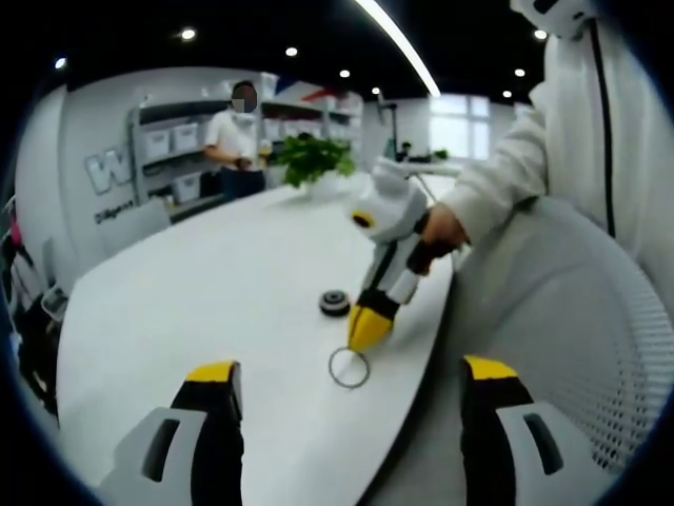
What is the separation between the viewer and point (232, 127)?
1278 millimetres

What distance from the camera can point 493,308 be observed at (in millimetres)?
204

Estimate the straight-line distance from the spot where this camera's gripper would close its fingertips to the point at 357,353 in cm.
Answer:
13.5

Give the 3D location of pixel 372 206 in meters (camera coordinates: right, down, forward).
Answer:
(0.026, -0.052, 0.216)

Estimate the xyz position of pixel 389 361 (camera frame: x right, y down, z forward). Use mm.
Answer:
(48, 114, 228)

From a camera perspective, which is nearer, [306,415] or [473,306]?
[306,415]

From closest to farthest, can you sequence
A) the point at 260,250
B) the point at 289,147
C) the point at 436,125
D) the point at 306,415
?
the point at 306,415
the point at 260,250
the point at 289,147
the point at 436,125

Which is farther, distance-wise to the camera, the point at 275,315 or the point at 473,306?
the point at 275,315

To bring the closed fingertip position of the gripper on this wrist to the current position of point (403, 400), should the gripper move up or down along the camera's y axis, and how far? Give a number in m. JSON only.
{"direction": "down", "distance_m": 0.079}

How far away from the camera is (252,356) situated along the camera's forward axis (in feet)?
0.773

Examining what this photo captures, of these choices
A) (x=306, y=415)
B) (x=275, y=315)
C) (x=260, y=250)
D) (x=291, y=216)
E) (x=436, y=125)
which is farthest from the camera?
(x=436, y=125)

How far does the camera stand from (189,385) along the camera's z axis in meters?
0.069

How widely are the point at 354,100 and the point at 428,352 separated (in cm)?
515.9

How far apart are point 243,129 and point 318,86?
3079mm

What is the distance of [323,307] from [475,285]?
0.717 feet

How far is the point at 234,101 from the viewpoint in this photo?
50.09 inches

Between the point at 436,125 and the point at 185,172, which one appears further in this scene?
the point at 436,125

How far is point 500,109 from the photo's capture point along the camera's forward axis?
3172 millimetres

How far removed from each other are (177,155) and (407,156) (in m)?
3.920

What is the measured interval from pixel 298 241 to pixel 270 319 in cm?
27.9

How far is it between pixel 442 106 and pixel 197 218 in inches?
208.38

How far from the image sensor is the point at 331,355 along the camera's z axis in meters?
0.239

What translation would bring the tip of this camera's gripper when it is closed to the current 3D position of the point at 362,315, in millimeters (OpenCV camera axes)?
(14, -1, 104)

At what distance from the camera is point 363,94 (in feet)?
14.425

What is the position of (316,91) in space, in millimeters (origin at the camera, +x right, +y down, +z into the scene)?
(-551, -3169, 3364)

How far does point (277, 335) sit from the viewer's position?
26.9cm

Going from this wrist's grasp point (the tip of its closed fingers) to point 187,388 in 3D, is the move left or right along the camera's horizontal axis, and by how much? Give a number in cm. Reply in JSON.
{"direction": "left", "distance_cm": 7.1}
